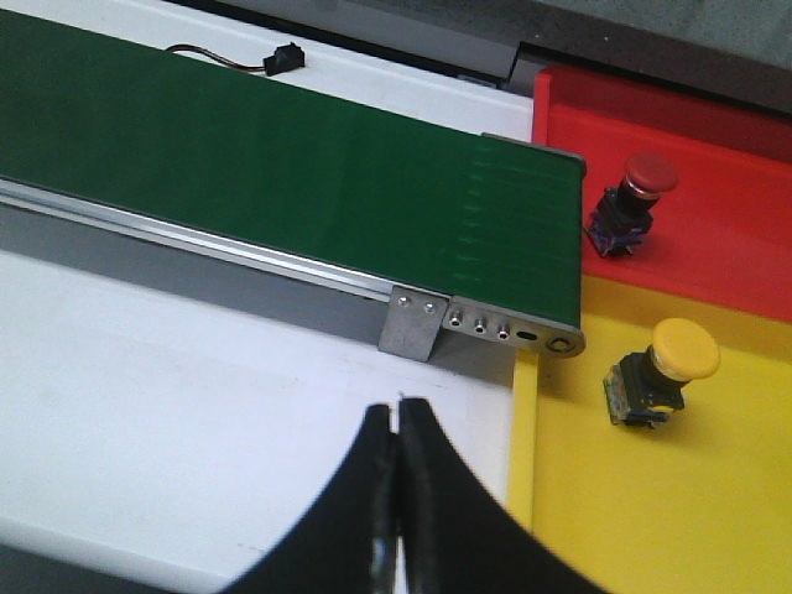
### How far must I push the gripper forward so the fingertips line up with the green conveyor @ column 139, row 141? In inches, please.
11.5 inches in the pointing direction.

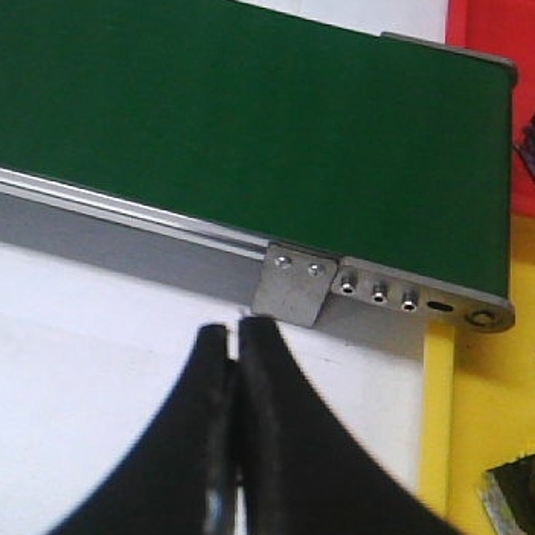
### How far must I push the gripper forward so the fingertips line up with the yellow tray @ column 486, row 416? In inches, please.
8.2 inches in the pointing direction.

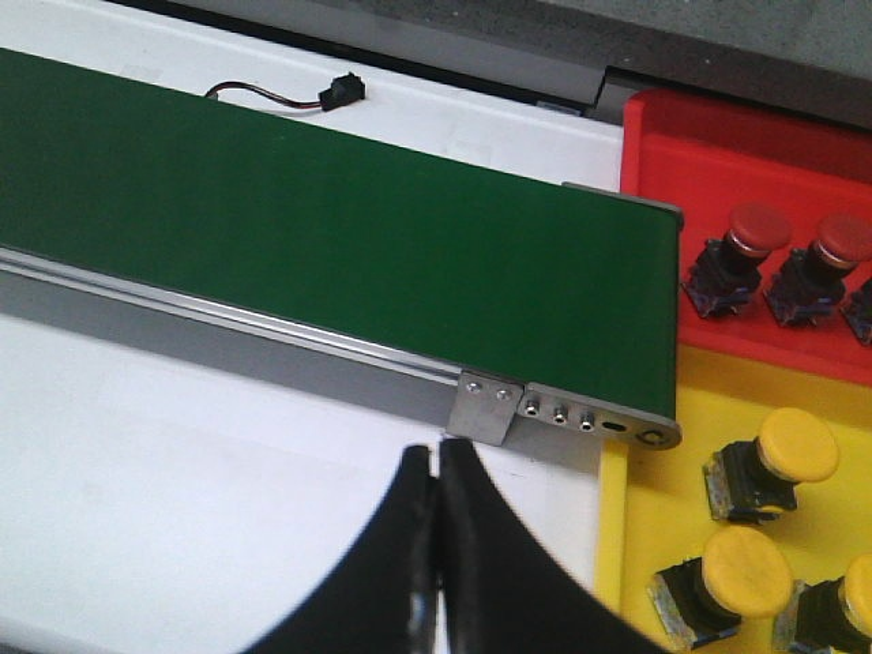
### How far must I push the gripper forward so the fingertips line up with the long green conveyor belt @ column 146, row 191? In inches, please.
11.5 inches in the pointing direction.

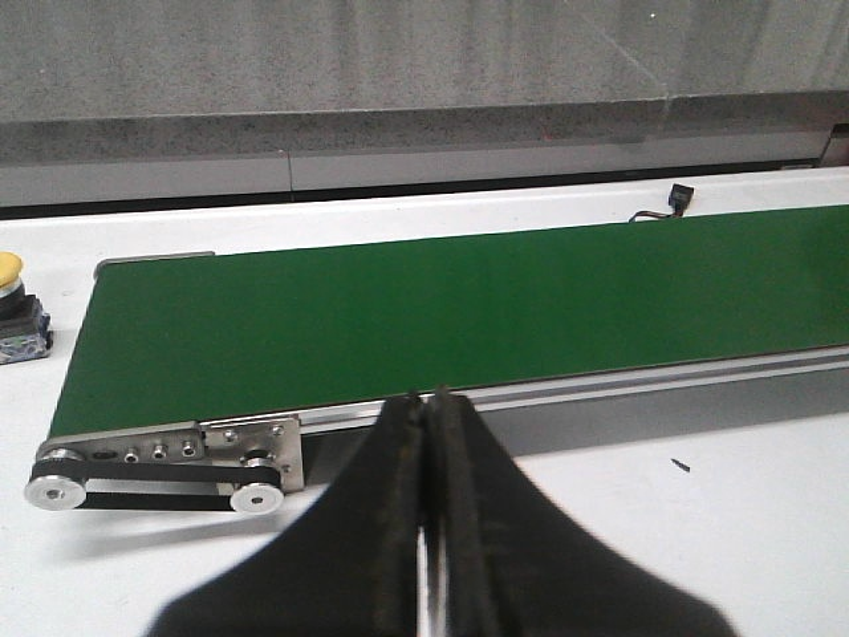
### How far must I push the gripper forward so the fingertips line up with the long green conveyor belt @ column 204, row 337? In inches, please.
10.8 inches in the pointing direction.

